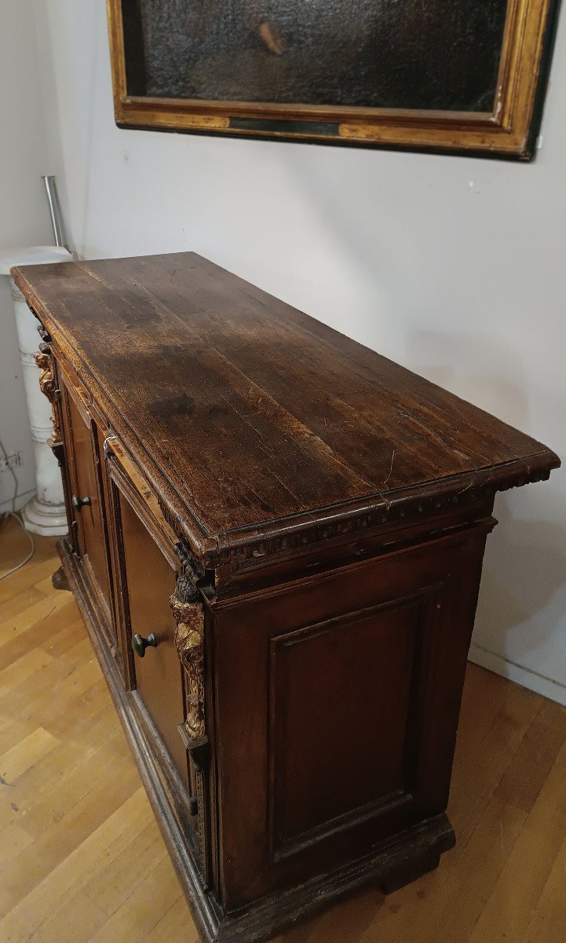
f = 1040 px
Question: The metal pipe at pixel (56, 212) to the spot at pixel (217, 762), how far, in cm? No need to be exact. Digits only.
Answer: 219

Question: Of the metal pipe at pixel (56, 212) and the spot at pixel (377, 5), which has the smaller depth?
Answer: spot at pixel (377, 5)

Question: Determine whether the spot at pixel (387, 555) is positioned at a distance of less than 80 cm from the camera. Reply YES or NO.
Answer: NO

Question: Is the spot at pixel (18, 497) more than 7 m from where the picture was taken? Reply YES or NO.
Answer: NO

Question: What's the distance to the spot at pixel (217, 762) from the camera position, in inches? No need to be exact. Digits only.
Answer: 69

